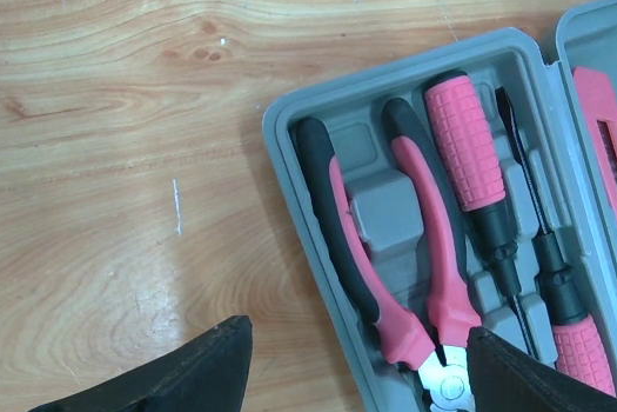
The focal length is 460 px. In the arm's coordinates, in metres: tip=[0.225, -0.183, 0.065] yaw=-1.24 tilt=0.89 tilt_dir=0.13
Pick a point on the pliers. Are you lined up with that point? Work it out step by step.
Pliers: pixel (382, 301)
Spot straight below the gripper: (335, 319)
Error right in the picture: about 0.021 m
Error up in the picture: about 0.008 m
Picture right, in the arm's axes = (cos(yaw), sin(yaw)) = (cos(-1.24), sin(-1.24)) = (0.325, -0.946)
Picture up, in the arm's axes = (-sin(yaw), cos(yaw)) = (0.946, 0.325)
Move = error right * picture right + error up * picture up = 0.021 * (0.325, -0.946) + 0.008 * (0.946, 0.325) = (0.014, -0.017) m
New position = tip + move = (0.225, -0.183) + (0.014, -0.017) = (0.239, -0.200) m
Distance to move = sqrt(0.014^2 + (-0.017)^2) = 0.022 m
Lined up (within 0.02 m)? 0.022 >= 0.02, so no
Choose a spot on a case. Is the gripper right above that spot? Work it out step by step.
Case: pixel (280, 148)
Spot straight below the gripper: (335, 319)
Error right in the picture: about -0.023 m
Error up in the picture: about 0.067 m
Picture right, in the arm's axes = (cos(yaw), sin(yaw)) = (cos(-1.24), sin(-1.24)) = (0.325, -0.946)
Picture up, in the arm's axes = (-sin(yaw), cos(yaw)) = (0.946, 0.325)
Move = error right * picture right + error up * picture up = -0.023 * (0.325, -0.946) + 0.067 * (0.946, 0.325) = (0.056, 0.044) m
New position = tip + move = (0.225, -0.183) + (0.056, 0.044) = (0.281, -0.139) m
Distance to move = sqrt(0.056^2 + 0.044^2) = 0.071 m
Lined up (within 0.02 m)? 0.071 >= 0.02, so no
